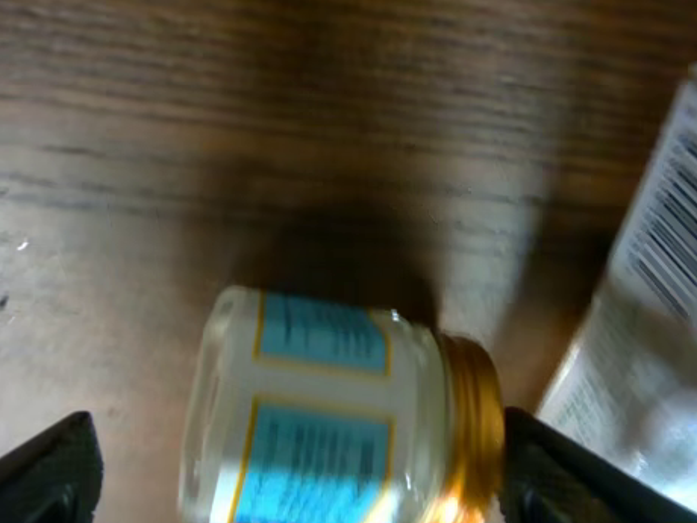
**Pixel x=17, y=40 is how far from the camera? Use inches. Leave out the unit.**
2.7

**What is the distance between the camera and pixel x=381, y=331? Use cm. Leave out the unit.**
8.5

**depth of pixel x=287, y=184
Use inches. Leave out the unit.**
3.4

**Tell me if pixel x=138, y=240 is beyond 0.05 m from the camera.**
Yes

